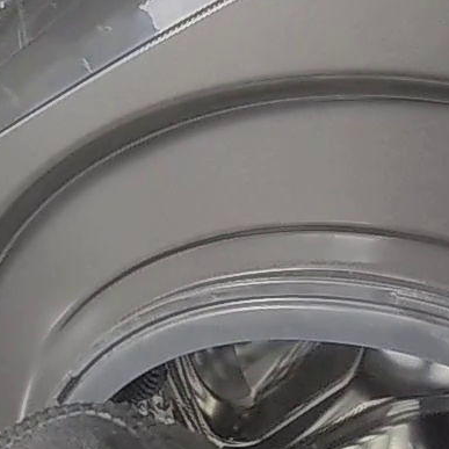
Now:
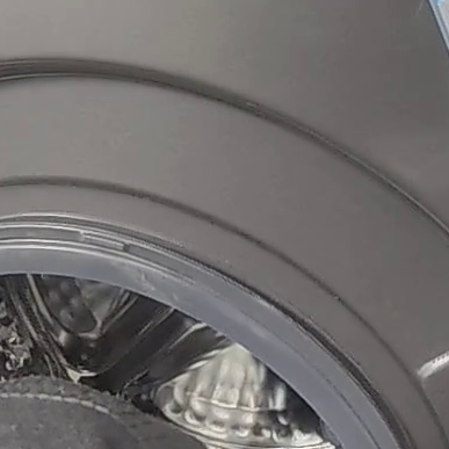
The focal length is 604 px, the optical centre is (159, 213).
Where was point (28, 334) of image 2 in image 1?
[174, 401]
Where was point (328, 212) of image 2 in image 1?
out of view
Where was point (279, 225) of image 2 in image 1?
out of view
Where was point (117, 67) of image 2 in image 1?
out of view
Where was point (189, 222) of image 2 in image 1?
out of view
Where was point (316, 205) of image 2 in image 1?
out of view
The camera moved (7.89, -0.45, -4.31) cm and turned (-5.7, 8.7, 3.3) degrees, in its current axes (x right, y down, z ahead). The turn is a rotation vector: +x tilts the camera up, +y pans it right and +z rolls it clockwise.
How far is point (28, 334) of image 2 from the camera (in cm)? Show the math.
Same point in image 1: (174, 401)
Lens distortion: too large to triangulate
Depth by eye: about 66.9 cm
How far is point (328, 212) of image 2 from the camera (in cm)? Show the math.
Same point in image 1: out of view, so can't triangulate
Depth by eye: about 20.8 cm
